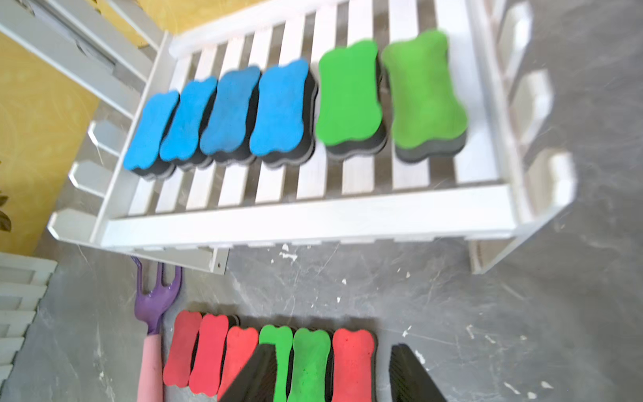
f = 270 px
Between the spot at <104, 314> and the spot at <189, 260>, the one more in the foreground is the spot at <189, 260>.
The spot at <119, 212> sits 224 millimeters from the camera.
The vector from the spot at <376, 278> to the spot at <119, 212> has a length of 237 millimeters.
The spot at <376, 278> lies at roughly 268 millimeters from the camera.
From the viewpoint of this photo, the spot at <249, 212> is 171 millimeters away.
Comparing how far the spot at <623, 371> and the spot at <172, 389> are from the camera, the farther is the spot at <172, 389>.
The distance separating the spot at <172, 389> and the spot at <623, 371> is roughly 417 millimeters.
